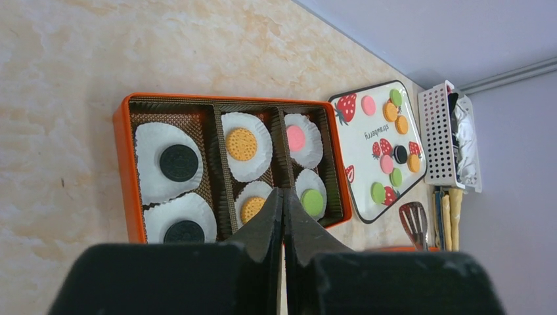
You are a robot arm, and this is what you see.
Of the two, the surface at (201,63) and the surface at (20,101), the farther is the surface at (201,63).
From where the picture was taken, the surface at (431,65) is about 78.9 cm away.
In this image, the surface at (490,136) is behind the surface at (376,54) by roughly 12.3 cm.
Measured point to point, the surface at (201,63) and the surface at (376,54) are 48.8 cm apart.
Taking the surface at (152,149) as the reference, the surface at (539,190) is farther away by 40.1 cm.
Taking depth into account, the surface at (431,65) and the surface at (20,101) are 87.0 cm apart.
